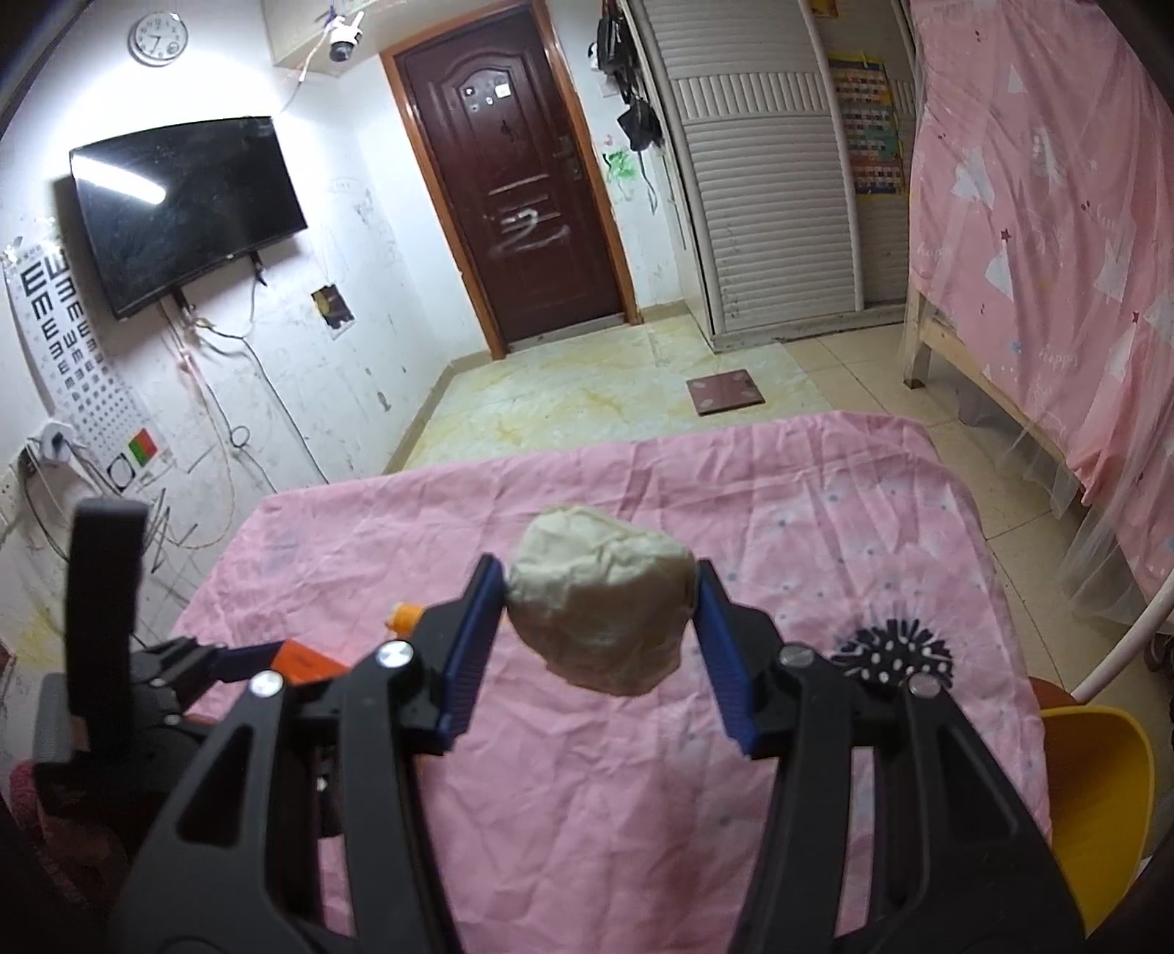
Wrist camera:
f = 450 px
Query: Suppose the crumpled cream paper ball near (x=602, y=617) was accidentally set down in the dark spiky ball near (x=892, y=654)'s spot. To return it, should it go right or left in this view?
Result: Left
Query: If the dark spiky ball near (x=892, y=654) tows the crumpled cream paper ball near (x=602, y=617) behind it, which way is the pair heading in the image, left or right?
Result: Right
